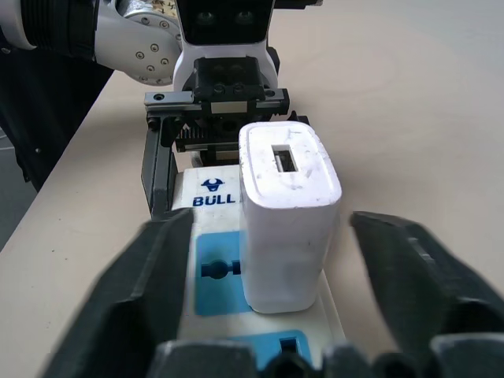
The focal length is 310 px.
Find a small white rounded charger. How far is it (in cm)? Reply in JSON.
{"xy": [287, 213], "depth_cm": 8.9}
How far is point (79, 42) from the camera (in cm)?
21.2
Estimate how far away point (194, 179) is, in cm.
15.8
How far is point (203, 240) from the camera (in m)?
0.133
